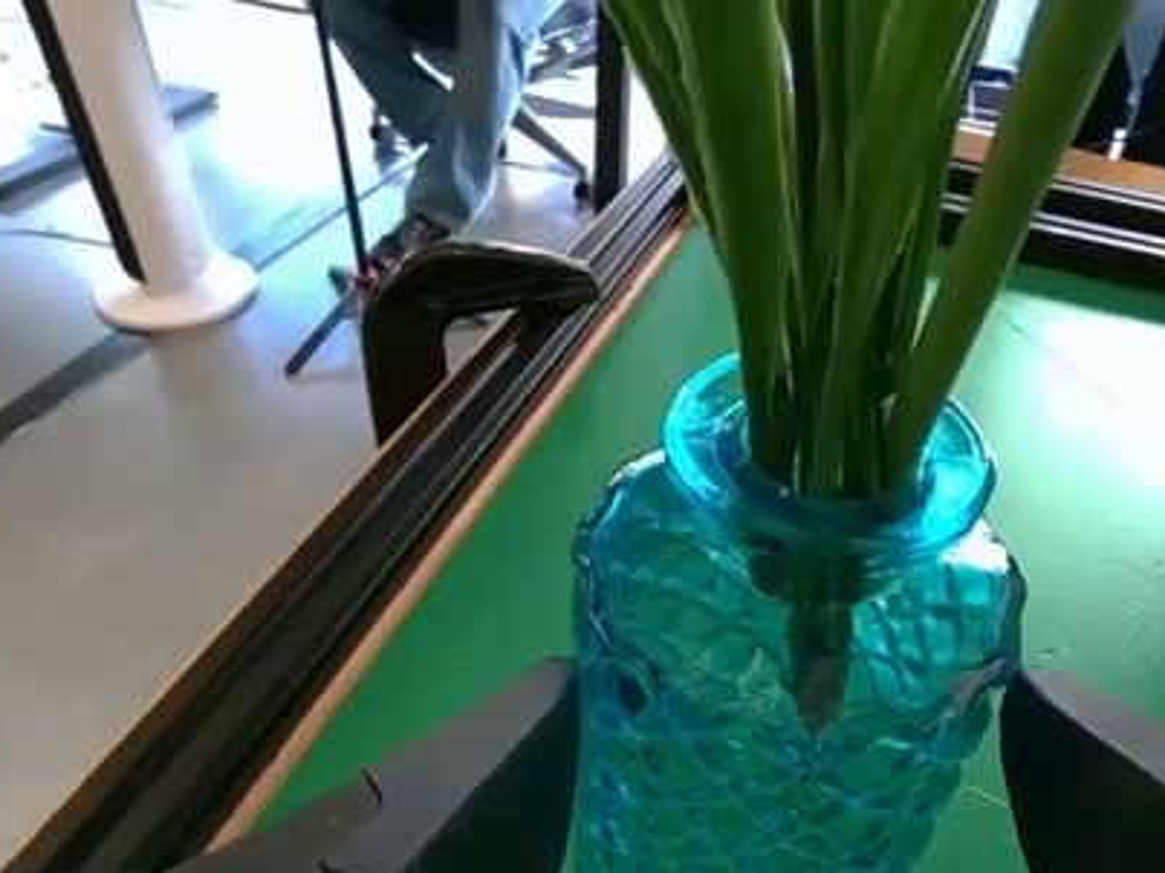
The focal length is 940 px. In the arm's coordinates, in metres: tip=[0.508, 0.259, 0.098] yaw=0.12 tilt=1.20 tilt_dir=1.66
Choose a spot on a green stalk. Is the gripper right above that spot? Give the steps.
Green stalk: pixel (1047, 125)
Where the gripper would land: (800, 691)
Error right in the image ≈ 0.011 m
Error up in the image ≈ 0.003 m
Image right, in the arm's axes = (cos(yaw), sin(yaw)) = (cos(0.12), sin(0.12)) = (0.993, 0.120)
Image up, in the arm's axes = (-sin(yaw), cos(yaw)) = (-0.120, 0.993)
Move = error right * image right + error up * image up = 0.011 * (0.993, 0.120) + 0.003 * (-0.120, 0.993) = (0.011, 0.004) m
Target = tip + move = (0.508, 0.259) + (0.011, 0.004) = (0.519, 0.263) m
Length of the move = sqrt(0.011^2 + 0.004^2) = 0.012 m
Lined up (within 0.02 m)? 0.012 < 0.02, so yes
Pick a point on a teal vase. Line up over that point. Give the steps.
Teal vase: pixel (799, 622)
Where the gripper would land: (800, 691)
Error right in the image ≈ -0.002 m
Error up in the image ≈ -0.004 m
Image right, in the arm's axes = (cos(yaw), sin(yaw)) = (cos(0.12), sin(0.12)) = (0.993, 0.120)
Image up, in the arm's axes = (-sin(yaw), cos(yaw)) = (-0.120, 0.993)
Move = error right * image right + error up * image up = -0.002 * (0.993, 0.120) + (-0.004) * (-0.120, 0.993) = (-0.002, -0.004) m
Target = tip + move = (0.508, 0.259) + (-0.002, -0.004) = (0.506, 0.255) m
Length of the move = sqrt((-0.002)^2 + (-0.004)^2) = 0.004 m
Lined up to begin with (within 0.02 m)? 0.004 < 0.02, so yes
